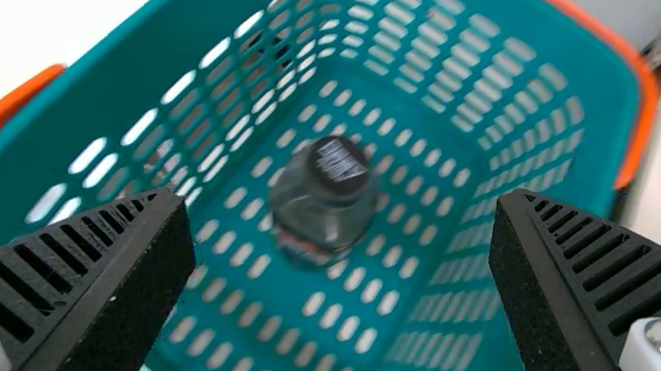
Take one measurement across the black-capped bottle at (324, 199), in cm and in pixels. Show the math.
Real size ≈ 6.4 cm
Endpoints: (283, 171), (366, 228)
Size in the image = √((366 − 283)² + (228 − 171)²) = 101 px
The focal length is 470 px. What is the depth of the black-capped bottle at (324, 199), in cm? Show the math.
Depth = focal length × real size / size in the image = 470 × 6.4 / 101 = 29.8 cm
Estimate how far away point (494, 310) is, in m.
0.27
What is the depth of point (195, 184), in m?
0.37
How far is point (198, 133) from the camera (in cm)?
33.5
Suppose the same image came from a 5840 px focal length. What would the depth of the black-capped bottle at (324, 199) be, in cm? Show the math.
Depth = focal length × real size / size in the image = 5840 × 6.4 / 101 = 370.1 cm
